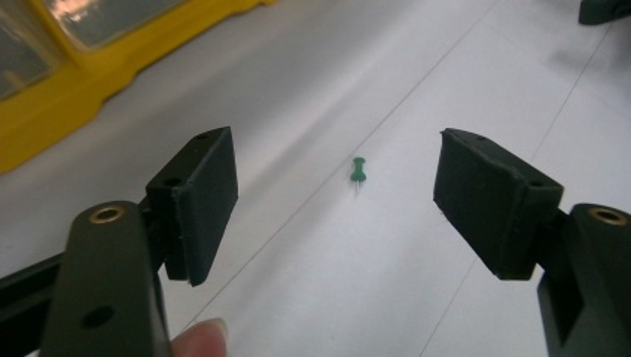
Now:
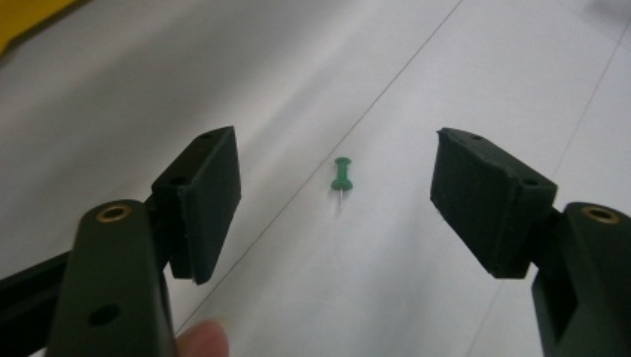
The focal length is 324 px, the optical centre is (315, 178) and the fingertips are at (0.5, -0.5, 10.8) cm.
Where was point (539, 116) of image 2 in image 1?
[510, 136]
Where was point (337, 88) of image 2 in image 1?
[354, 110]
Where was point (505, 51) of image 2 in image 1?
[484, 88]
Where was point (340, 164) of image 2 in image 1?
[357, 163]
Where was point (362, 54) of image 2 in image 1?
[373, 87]
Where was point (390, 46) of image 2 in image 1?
[395, 82]
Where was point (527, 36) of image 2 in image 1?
[502, 77]
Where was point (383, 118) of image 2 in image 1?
[389, 132]
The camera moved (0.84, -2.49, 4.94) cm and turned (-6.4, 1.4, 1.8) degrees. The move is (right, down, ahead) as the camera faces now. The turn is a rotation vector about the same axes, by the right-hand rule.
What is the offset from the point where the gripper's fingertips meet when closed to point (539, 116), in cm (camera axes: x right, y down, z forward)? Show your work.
Match in image 1: (510, 136)
Lens distortion: small
With the camera's turn undone = (510, 136) rotated by (6.4, -1.4, -1.8) degrees = (502, 93)
Parallax in x = 502 − 539 = -37 px
Pixels from centre = 502 − 315 = 187 px
Depth = (focal length × move right − pixels from centre × move ahead) / parallax = (324 × 0.84 − 187 × 4.94) / (-37) = (272.16 − 923.78) / (-37) = -651.62 / (-37) = 17.6 cm
Right of the camera = (x − centre x) × depth / focal length = (539 − 315) × 17.6 / 324 = 12.2 cm
Down from the camera = (y − centre y) × depth / focal length = (116 − 178) × 17.6 / 324 = -3.4 cm
From the fingertips = (right, down, depth) − fingertips = (12.2, -3.4, 17.6) − (0.5, -0.5, 10.8) = (11.7, -2.9, 6.8) cm
Between the fingers? no
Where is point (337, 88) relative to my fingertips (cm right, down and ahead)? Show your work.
Match in image 1: (354, 110)
Lens distortion: small
With the camera's turn undone = (354, 110) rotated by (6.4, -1.4, -1.8) degrees = (344, 70)
Parallax in y = 70 − 88 = -18 px
Pixels from centre = 70 − 178 = -108 px
Depth = (focal length × move down − pixels from centre × move ahead) / parallax = (324 × (-2.49) − (-108) × 4.94) / (-18) = (-806.76 − (-533.52)) / (-18) = -273.24 / (-18) = 15.2 cm
Right of the camera = (x − centre x) × depth / focal length = (337 − 315) × 15.2 / 324 = 1.0 cm
Down from the camera = (y − centre y) × depth / focal length = (88 − 178) × 15.2 / 324 = -4.2 cm
From the fingertips = (right, down, depth) − fingertips = (1.0, -4.2, 15.2) − (0.5, -0.5, 10.8) = (0.5, -3.7, 4.4) cm
Between the fingers? no
